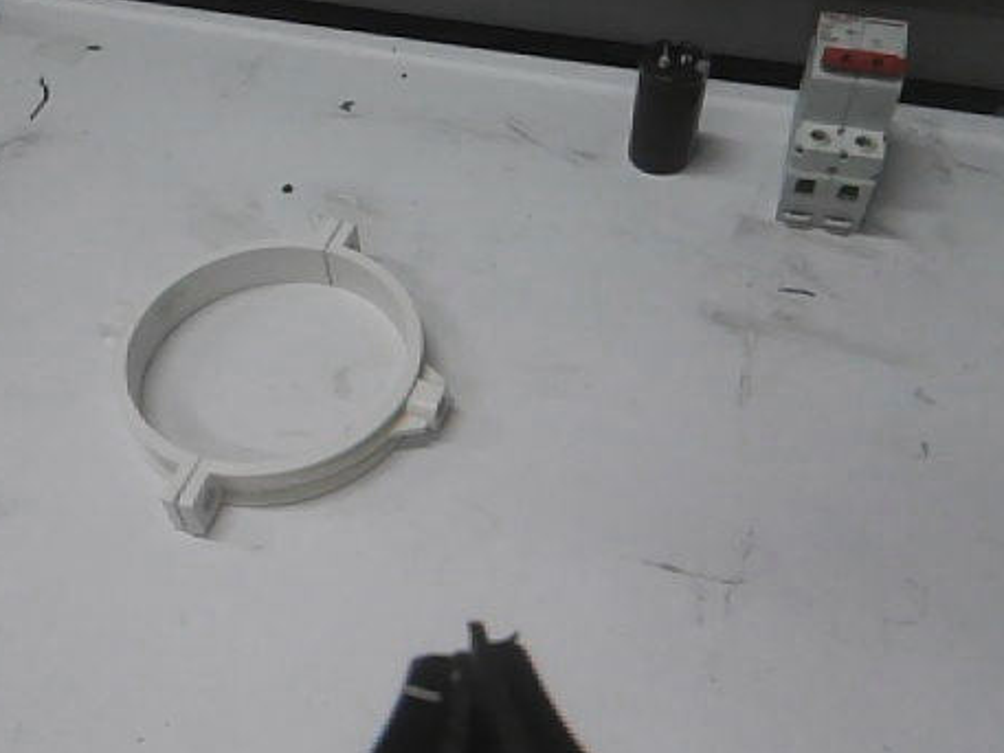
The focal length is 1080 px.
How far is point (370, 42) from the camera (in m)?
0.568
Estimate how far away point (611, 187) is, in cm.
49.7
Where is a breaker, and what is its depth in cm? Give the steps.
Pixel: (853, 73)
Edges: (794, 112), (886, 133)
Apparent size = √((886 − 794)² + (133 − 112)²) = 94 px
Real size ≈ 3.8 cm
Distance from the camera = focal length × real size / apparent size = 1080 × 3.8 / 94 = 43.7 cm
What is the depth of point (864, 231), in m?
0.474
